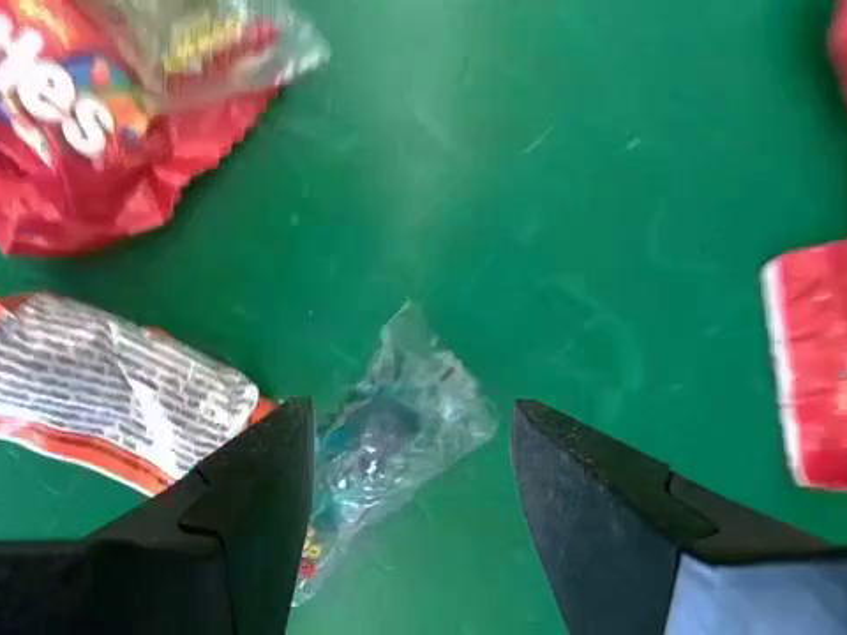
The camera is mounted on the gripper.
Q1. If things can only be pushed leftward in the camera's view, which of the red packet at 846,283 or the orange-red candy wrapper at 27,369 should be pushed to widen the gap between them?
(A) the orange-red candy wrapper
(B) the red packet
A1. (A)

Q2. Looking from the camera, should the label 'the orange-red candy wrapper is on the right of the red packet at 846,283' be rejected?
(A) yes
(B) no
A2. (A)

